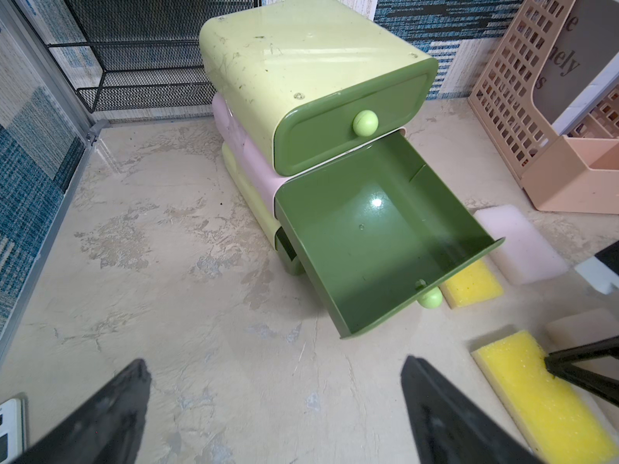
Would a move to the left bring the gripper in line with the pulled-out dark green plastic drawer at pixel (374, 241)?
No.
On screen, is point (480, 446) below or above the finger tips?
Below.
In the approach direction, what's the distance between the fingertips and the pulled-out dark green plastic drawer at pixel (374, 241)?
21.1cm.
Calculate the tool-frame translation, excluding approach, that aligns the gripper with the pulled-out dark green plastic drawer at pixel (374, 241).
Right by 11.5cm and down by 7.0cm.
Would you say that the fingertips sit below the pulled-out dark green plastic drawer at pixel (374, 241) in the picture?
Yes.
